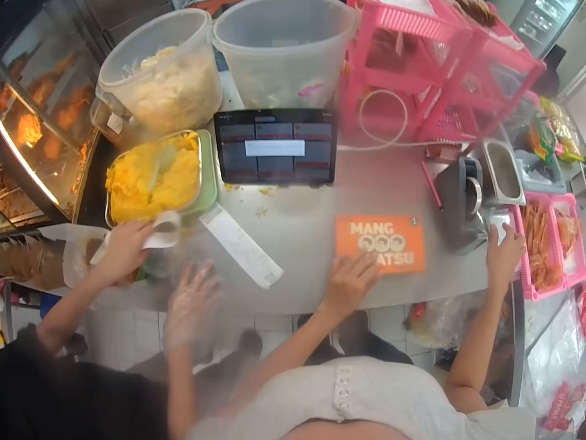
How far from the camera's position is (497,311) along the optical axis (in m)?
0.283

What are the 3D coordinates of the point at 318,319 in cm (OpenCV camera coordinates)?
(4.2, 17.1, 41.0)

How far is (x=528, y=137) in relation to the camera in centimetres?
46.7

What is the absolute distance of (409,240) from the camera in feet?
1.440

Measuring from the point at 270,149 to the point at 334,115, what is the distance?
0.147m

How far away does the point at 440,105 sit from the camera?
435 millimetres

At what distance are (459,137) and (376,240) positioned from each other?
0.409 metres

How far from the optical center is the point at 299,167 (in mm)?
524

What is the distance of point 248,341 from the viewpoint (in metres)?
1.132

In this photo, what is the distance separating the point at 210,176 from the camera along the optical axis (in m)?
0.552

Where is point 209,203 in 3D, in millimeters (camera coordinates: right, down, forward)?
(-183, -36, 530)

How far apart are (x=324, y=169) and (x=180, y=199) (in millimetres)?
311

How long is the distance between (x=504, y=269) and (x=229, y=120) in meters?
0.570

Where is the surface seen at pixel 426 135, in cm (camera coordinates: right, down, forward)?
(32.1, -20.8, 52.8)

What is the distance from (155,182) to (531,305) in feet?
3.226

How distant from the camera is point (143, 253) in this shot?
420 millimetres

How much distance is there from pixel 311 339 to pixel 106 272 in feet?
1.281

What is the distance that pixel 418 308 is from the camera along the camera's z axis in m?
0.712
